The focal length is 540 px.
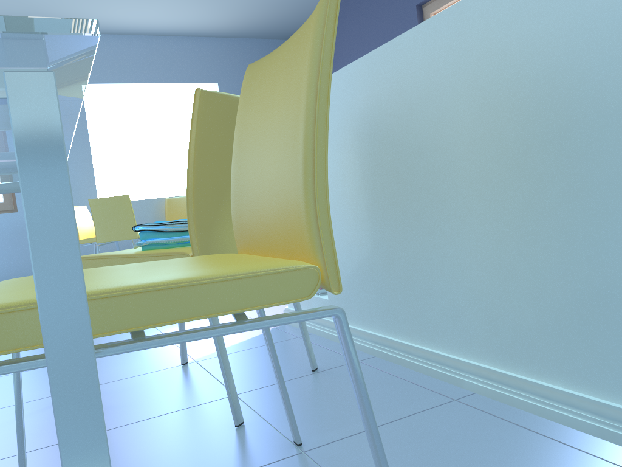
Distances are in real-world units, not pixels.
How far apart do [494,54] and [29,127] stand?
862mm

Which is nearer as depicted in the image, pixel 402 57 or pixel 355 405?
pixel 355 405

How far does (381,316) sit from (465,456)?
0.60 meters

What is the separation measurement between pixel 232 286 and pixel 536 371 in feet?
2.27

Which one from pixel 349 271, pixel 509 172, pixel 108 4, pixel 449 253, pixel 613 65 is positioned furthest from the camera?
pixel 108 4

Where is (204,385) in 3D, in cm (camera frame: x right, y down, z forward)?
(-28, 40, 142)

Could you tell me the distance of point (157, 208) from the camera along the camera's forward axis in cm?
598

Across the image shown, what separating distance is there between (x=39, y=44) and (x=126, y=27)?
585cm

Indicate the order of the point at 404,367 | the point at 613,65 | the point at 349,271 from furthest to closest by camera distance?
the point at 349,271 → the point at 404,367 → the point at 613,65

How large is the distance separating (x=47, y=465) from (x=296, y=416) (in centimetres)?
49

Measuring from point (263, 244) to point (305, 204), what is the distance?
223 millimetres

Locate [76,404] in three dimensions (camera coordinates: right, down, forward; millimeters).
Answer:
(-167, 122, 383)

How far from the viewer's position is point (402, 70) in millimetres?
1246

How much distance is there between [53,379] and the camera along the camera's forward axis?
1.23ft

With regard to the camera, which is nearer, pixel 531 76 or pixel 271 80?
pixel 271 80

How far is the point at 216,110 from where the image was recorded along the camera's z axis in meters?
1.13

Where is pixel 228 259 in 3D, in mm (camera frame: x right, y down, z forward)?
(-126, 39, 818)

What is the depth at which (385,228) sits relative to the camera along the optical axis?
1393 mm

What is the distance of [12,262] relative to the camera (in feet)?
17.6

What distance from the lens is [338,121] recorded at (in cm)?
153

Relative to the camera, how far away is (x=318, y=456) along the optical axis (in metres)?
0.94

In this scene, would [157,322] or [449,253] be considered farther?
[449,253]

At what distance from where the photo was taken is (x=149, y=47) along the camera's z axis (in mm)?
5947
